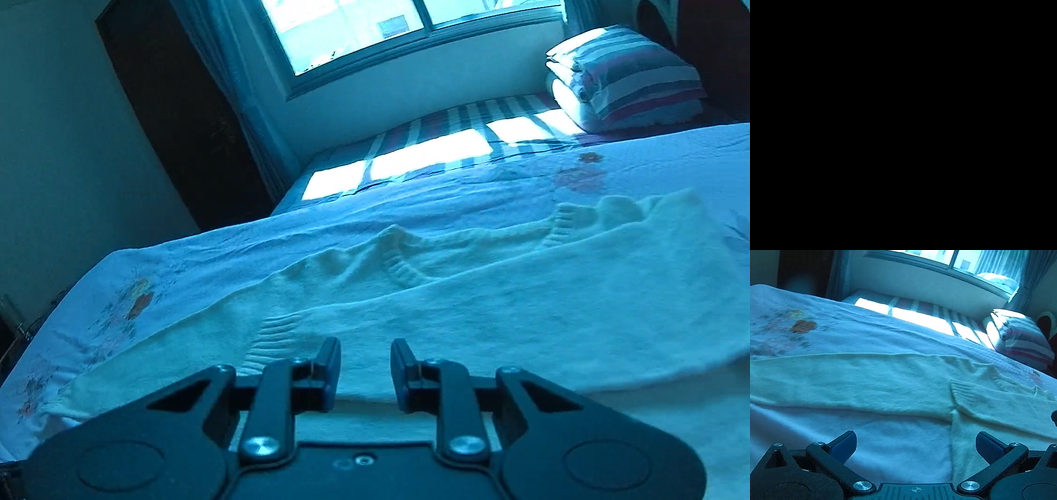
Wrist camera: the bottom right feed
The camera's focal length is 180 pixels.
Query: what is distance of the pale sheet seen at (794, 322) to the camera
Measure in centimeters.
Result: 30.2 centimeters.
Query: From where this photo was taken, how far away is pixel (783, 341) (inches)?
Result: 9.7 inches.
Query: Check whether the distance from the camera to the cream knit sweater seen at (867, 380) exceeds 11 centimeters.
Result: Yes.
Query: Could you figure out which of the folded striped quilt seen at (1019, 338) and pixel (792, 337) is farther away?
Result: The folded striped quilt seen at (1019, 338).
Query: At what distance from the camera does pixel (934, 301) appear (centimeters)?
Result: 178.5 centimeters.
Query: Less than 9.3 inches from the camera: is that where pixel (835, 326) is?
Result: No.
